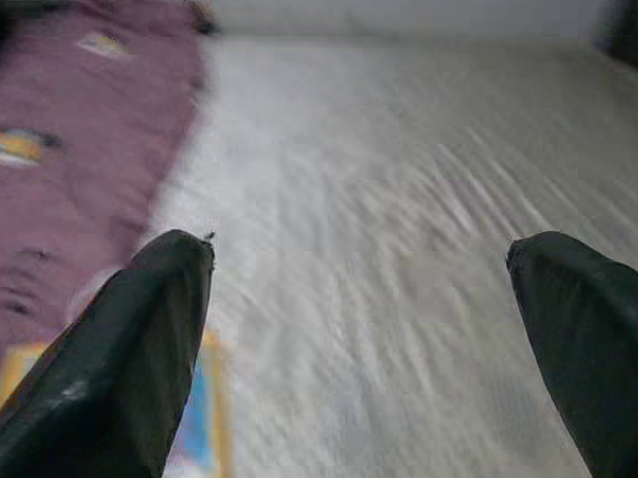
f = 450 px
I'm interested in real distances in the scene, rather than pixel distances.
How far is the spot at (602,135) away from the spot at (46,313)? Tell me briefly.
About 109.0 centimeters, straight-line.
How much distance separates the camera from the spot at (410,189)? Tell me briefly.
74.7 centimeters.
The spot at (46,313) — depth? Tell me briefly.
Roughly 46.3 centimeters.
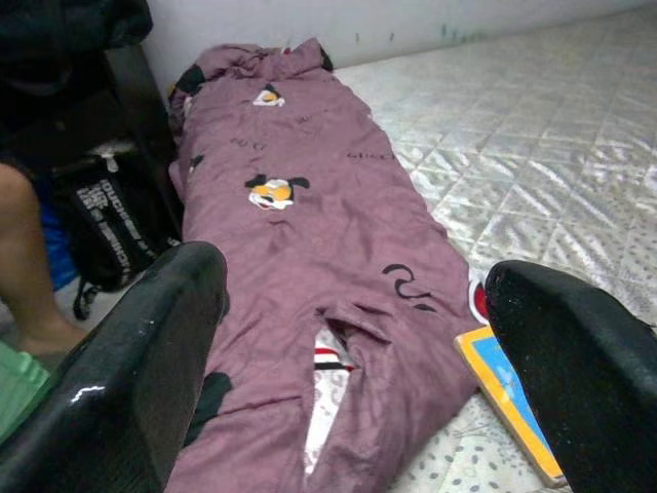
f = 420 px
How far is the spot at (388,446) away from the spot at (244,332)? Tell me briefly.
About 24.9 centimeters, straight-line.
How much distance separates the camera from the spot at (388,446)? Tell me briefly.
35.1 centimeters.
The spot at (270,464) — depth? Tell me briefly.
Roughly 38.1 centimeters.
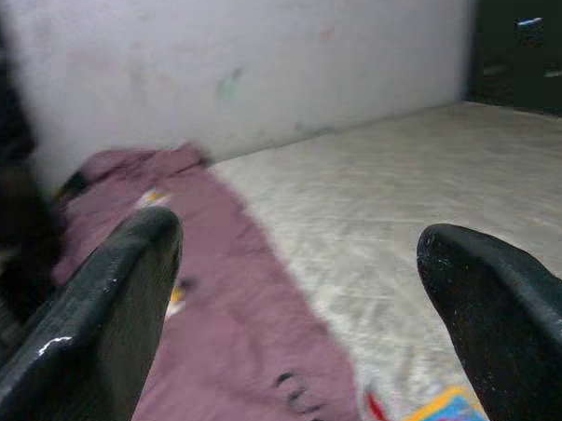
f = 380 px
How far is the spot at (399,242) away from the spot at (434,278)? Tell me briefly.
About 77.9 centimeters, straight-line.
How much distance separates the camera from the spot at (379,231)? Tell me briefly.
88.8 centimeters.
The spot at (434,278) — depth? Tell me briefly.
Roughly 9.5 centimeters.
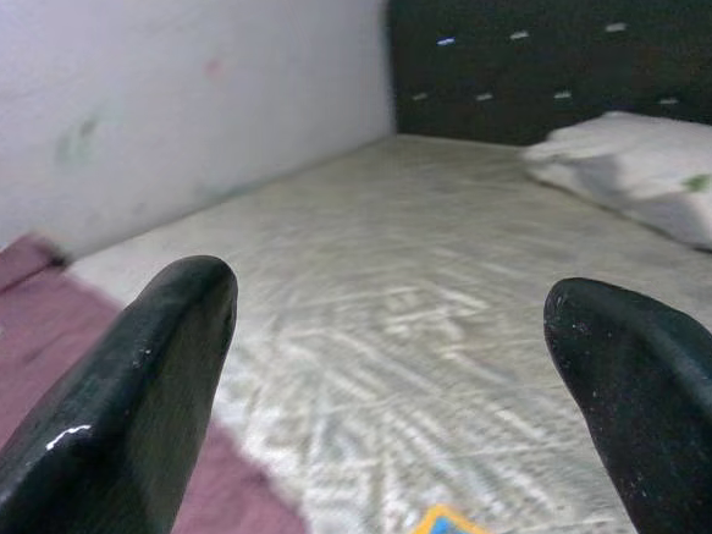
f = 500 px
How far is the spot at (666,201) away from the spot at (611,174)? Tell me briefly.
About 16.0 centimeters, straight-line.
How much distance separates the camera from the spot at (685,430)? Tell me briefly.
6.3 centimeters.
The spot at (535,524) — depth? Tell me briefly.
Roughly 50.7 centimeters.
